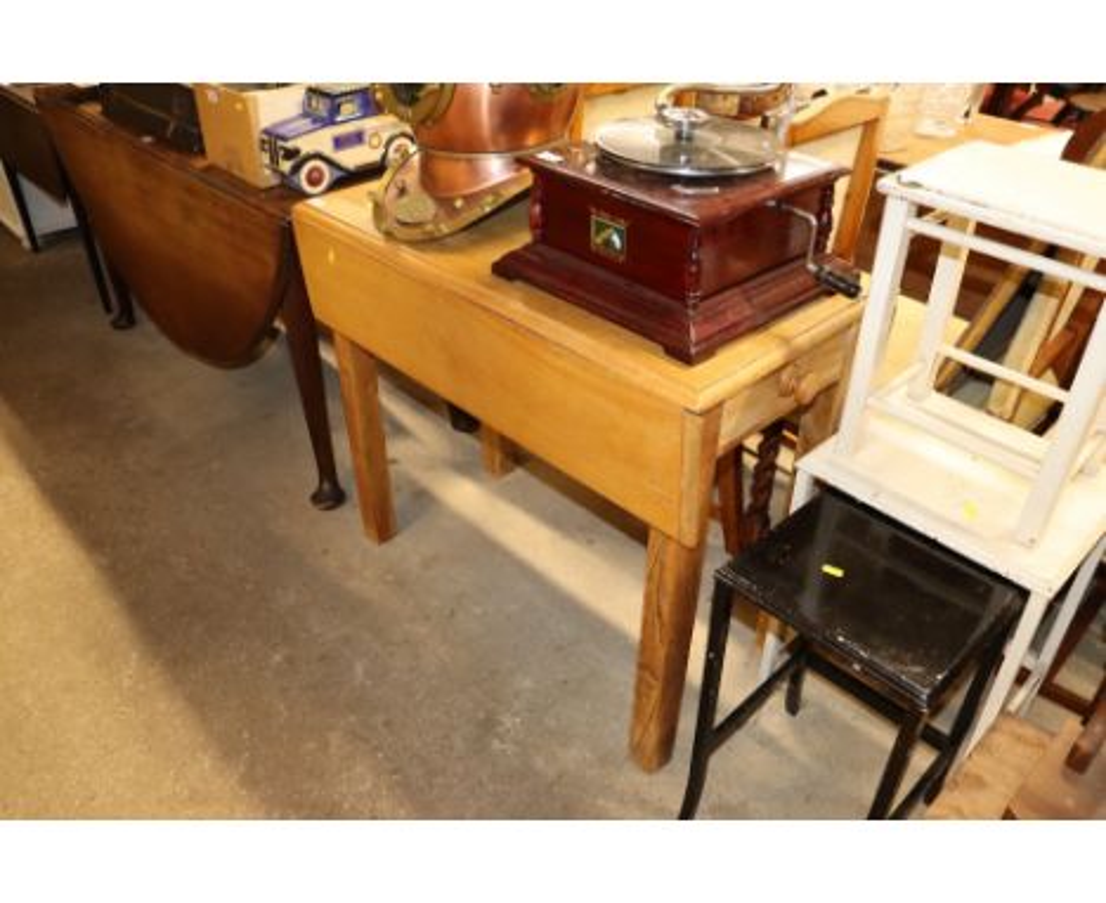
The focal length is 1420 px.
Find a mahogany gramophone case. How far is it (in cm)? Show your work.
Pixel: (677, 244)
Edge pixels: (502, 258), (833, 258)
Span in pixels = 833 - 502 = 331 px
Real span ≈ 49.9 cm
Depth = focal length * real span / span in pixels = 1420 * 49.9 / 331 = 214.1 cm
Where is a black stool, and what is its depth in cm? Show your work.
Pixel: (863, 632)
Edge pixels: (712, 625), (1005, 639)
Span in pixels = sqrt((1005 - 712)^2 + (639 - 625)^2) = 293 px
Real span ≈ 43.5 cm
Depth = focal length * real span / span in pixels = 1420 * 43.5 / 293 = 210.8 cm
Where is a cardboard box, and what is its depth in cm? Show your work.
Pixel: (244, 124)
Edge pixels: (230, 171), (256, 86)
Span in pixels = sqrt((256 - 230)^2 + (171 - 86)^2) = 89 px
Real span ≈ 18.0 cm
Depth = focal length * real span / span in pixels = 1420 * 18.0 / 89 = 287.2 cm
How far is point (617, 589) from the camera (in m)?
2.978
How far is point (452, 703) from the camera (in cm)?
269.4
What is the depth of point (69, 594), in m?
2.963
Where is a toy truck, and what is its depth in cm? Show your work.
Pixel: (334, 138)
Edge pixels: (263, 154), (405, 124)
Span in pixels = sqrt((405 - 263)^2 + (154 - 124)^2) = 145 px
Real span ≈ 29.2 cm
Depth = focal length * real span / span in pixels = 1420 * 29.2 / 145 = 286.0 cm
